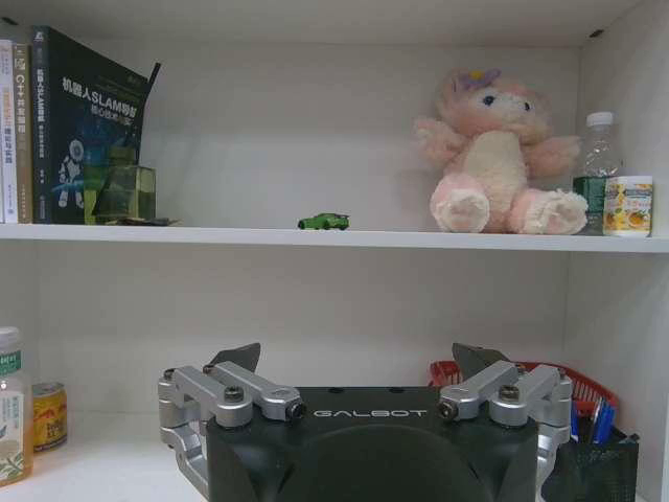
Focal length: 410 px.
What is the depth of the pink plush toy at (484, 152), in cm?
59.2
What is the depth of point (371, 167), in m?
0.73
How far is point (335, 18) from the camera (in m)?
0.63
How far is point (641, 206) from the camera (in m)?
0.54
